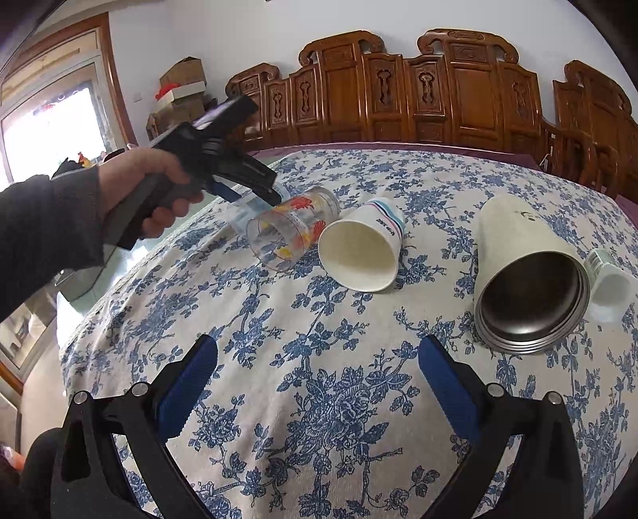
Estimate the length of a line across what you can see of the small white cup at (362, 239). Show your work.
Actual size ≈ 6.8 cm
Opposite edges: (347, 215), (389, 284)
Size in the image = √((389 − 347)² + (284 − 215)²) = 81 px
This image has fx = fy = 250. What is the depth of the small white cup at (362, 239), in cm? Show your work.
Depth = focal length × actual size / size in the image = 250 × 6.8 / 81 = 21.0 cm
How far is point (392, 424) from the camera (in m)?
0.126
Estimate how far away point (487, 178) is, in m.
0.363
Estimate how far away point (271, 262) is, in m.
0.279
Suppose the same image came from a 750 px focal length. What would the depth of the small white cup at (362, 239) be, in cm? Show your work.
Depth = focal length × actual size / size in the image = 750 × 6.8 / 81 = 63.0 cm
